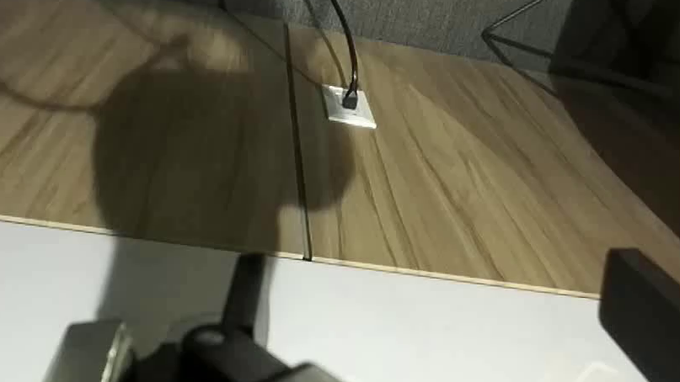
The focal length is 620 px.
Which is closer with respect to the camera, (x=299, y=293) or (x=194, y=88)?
(x=299, y=293)

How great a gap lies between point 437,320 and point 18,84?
658 millimetres

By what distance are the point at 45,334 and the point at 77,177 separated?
0.24 meters

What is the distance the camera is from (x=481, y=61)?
1.40 metres

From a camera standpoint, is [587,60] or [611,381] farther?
[587,60]

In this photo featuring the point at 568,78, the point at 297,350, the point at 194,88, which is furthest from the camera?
the point at 568,78

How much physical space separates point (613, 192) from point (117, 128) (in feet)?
2.36

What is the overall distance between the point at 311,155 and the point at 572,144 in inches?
19.53

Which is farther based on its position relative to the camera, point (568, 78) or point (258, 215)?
point (568, 78)

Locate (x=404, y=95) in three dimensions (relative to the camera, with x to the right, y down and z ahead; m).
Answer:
(0.116, -0.172, 1.120)

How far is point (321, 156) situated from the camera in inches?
33.71

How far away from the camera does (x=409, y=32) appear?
138.7 centimetres

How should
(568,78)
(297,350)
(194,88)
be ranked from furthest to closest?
(568,78), (194,88), (297,350)

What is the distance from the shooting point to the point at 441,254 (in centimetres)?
70.8

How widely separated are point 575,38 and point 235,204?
3.386ft

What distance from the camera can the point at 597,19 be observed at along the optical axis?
140.4 centimetres

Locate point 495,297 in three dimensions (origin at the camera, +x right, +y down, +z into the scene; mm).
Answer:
(167, 115, 663)

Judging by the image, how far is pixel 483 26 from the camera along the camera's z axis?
4.569ft

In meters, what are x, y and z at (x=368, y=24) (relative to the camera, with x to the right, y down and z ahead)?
(0.062, -0.365, 1.372)

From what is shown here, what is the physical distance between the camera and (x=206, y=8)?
1331mm

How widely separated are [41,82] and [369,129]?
0.48m

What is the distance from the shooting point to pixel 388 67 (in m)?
1.24

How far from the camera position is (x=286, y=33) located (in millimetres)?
1294
